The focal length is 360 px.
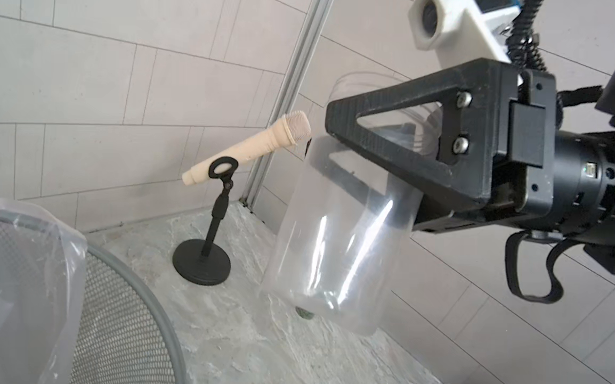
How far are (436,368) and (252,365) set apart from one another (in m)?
0.443

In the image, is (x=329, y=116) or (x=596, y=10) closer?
(x=329, y=116)

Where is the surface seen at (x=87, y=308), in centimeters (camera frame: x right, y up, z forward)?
(-15.5, -7.6, 23.5)

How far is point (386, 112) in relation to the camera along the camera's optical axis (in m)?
0.204

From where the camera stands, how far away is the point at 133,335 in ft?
0.723

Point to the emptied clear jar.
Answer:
[332,245]

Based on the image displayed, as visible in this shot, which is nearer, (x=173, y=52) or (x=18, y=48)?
(x=18, y=48)

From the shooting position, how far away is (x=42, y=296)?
0.756ft

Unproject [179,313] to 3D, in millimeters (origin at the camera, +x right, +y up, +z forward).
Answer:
(-208, -184, 555)

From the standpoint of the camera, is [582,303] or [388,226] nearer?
[388,226]

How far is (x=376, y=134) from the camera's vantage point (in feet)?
0.630

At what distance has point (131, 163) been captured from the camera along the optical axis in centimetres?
64.3

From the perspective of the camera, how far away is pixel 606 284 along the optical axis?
617 millimetres

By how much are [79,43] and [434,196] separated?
521 mm

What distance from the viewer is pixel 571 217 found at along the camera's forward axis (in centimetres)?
21.4

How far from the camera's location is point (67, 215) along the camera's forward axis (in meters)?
0.591

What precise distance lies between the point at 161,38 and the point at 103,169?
23.5cm

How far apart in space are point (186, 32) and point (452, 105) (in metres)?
0.534
